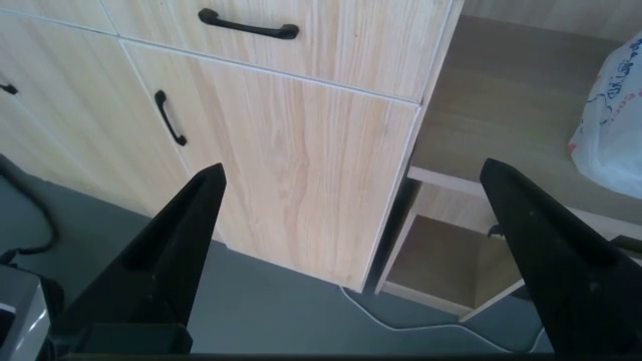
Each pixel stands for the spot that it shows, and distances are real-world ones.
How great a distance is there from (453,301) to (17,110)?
4.233 feet

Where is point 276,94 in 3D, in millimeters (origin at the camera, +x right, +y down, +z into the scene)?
(-68, -132, 468)

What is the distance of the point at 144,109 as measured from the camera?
61.0 centimetres

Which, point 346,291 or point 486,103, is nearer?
point 486,103

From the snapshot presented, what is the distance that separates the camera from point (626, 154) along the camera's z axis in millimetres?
425

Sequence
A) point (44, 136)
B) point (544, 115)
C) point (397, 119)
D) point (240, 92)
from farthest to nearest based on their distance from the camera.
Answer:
1. point (44, 136)
2. point (544, 115)
3. point (240, 92)
4. point (397, 119)

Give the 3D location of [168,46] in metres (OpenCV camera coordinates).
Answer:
(-0.222, -0.200, 0.462)

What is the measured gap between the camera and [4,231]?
1332 millimetres

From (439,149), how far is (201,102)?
390mm

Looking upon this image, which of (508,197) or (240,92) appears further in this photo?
(240,92)

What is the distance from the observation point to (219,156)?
649mm

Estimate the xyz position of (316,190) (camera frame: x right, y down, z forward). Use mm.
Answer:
(-15, 5, 638)

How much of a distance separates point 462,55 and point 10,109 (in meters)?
1.115

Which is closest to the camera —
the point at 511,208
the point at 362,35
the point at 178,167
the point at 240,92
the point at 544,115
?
the point at 511,208

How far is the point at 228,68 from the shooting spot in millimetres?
456

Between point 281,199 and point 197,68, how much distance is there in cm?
32.1

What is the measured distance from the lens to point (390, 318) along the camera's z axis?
1.063m

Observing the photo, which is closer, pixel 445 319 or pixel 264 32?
pixel 264 32

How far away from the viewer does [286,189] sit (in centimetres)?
67.4

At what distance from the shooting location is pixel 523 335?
1046 mm

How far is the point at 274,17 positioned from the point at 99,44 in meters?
0.326

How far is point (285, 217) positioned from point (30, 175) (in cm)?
142.9

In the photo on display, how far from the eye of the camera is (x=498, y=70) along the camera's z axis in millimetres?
632
